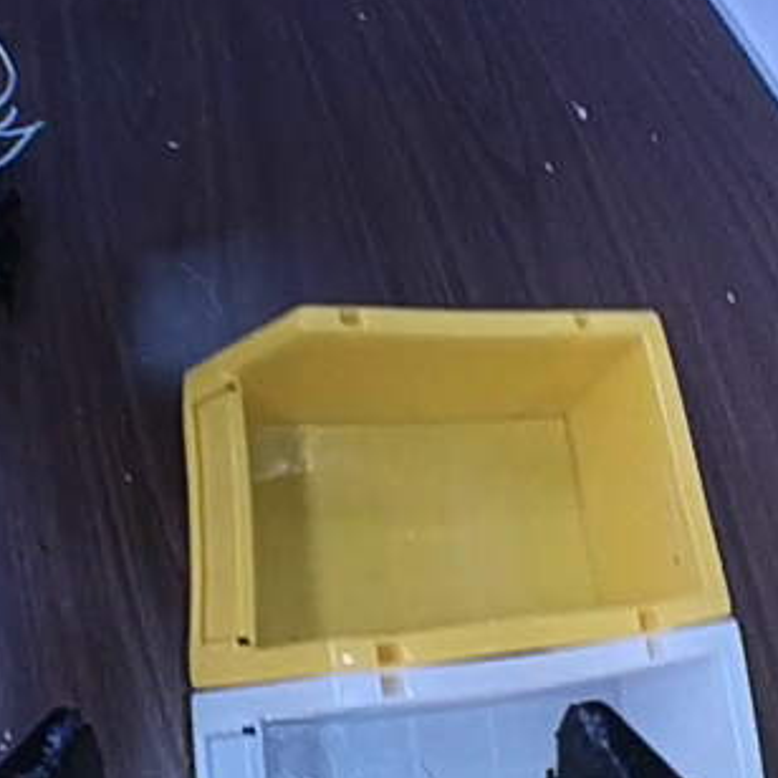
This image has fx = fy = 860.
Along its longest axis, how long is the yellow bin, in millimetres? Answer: 180
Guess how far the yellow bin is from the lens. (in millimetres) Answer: 347
